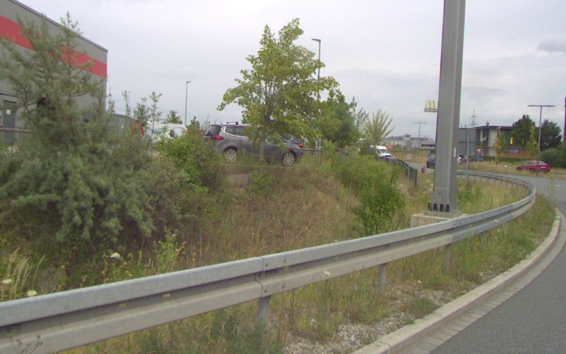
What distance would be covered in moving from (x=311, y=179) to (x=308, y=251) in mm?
3890

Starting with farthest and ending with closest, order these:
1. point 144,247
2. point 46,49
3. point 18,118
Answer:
point 144,247 → point 46,49 → point 18,118

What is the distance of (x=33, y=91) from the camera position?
7.90m

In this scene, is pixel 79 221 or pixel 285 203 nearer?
pixel 79 221

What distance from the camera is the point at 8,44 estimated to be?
818cm

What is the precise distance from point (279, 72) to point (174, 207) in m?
6.05

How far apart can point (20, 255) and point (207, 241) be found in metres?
4.36

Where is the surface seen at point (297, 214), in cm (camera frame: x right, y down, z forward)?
(39, 104, 1395)

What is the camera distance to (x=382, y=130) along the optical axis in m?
44.5

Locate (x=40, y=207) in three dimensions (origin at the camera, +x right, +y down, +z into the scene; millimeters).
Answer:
(-4094, 492, 7827)

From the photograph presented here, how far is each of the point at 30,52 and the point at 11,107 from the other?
113 cm

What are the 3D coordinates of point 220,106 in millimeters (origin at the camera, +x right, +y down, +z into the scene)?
(-1951, -2090, 14728)

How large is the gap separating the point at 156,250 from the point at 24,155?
313cm

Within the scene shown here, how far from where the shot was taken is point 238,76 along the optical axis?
14.4m

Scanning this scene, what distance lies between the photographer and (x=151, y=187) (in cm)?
957

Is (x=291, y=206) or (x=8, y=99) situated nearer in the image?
(x=8, y=99)

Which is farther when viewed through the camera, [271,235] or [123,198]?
[271,235]

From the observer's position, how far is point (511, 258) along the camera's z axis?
806 centimetres

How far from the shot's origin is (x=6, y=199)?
8.22 meters

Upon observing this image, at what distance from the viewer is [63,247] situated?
795 centimetres

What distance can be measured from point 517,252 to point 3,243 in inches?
318

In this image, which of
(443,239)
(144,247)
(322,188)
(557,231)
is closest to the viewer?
(443,239)

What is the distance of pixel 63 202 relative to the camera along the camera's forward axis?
7667 mm
